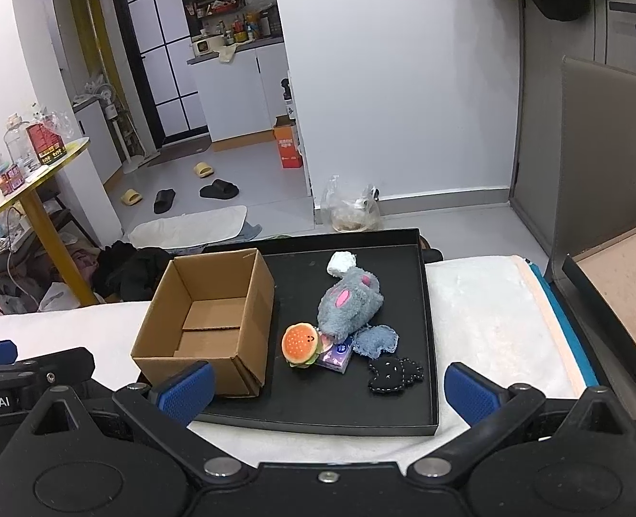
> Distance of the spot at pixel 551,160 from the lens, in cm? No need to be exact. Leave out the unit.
102
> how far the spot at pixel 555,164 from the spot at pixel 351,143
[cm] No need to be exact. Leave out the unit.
75
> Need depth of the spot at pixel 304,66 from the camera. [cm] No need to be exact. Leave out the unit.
110
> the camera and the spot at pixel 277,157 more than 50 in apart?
Yes.
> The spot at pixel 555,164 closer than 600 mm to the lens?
No.
